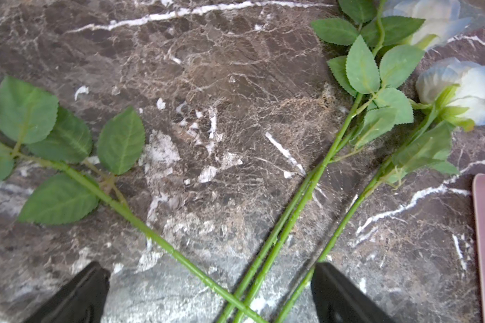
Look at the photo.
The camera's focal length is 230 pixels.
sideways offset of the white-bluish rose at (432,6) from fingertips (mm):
right 222
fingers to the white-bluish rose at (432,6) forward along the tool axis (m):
0.200
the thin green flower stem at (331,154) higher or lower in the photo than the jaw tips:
higher
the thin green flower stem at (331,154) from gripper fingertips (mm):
180
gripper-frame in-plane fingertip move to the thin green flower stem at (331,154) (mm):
right 118, down 23
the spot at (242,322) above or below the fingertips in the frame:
below
